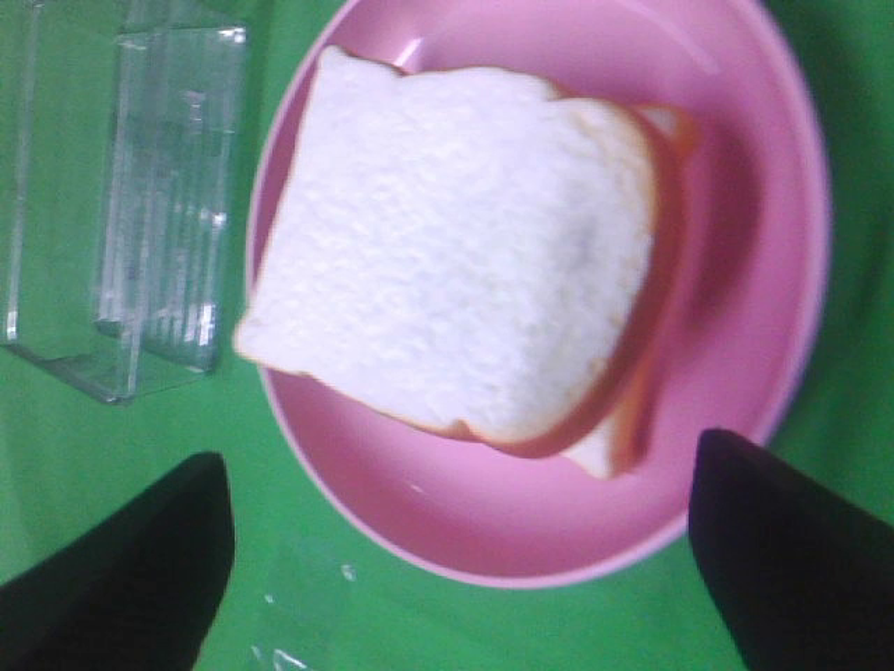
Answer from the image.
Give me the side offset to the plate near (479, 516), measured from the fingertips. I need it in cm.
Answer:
Right by 1.3 cm
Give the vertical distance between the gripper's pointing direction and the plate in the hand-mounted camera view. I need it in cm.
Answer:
Down by 8.2 cm
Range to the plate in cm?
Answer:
24.4 cm
